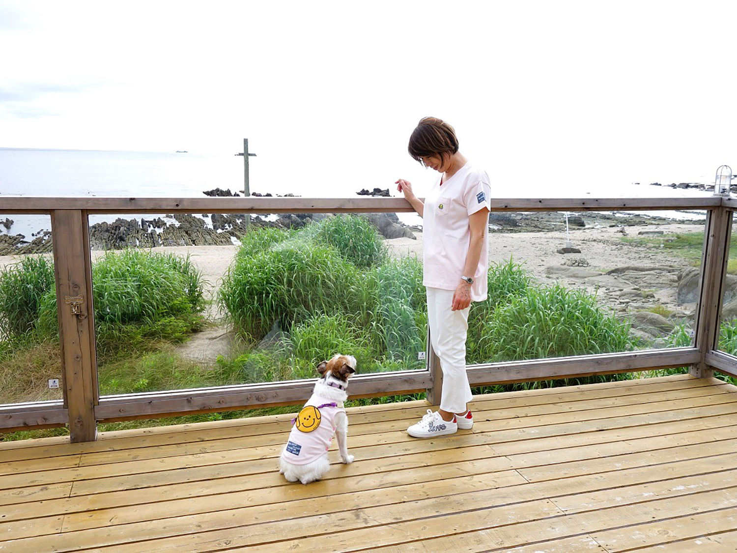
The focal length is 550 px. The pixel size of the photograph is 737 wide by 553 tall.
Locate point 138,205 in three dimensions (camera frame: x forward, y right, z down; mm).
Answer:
(2762, -1143, -355)

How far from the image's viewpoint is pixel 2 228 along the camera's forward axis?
268 centimetres

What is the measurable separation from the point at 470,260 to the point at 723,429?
5.95ft

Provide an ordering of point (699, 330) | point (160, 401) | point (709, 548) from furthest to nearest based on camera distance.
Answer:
point (699, 330) > point (160, 401) > point (709, 548)

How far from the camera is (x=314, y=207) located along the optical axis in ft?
9.85

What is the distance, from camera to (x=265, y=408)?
3201mm

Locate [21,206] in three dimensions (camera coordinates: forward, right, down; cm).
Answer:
(263, -164, -33)

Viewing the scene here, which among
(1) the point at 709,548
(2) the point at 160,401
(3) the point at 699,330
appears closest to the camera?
(1) the point at 709,548

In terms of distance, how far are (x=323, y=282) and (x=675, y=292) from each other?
8.06ft

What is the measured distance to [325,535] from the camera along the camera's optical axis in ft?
6.84

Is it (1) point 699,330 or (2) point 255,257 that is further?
(1) point 699,330

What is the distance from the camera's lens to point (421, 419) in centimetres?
321

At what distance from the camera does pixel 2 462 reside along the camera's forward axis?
2662 mm

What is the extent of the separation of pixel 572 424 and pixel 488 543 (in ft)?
4.32

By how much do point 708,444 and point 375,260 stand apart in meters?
2.02

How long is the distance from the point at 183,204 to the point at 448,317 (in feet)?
4.82

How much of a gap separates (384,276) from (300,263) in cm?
50

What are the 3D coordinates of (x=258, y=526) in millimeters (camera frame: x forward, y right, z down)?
(2137, -425, 963)

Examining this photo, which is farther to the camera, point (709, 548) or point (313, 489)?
point (313, 489)

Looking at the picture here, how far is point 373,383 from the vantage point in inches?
128

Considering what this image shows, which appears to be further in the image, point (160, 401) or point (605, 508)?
point (160, 401)

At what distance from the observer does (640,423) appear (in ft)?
10.4

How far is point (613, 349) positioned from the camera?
376 cm
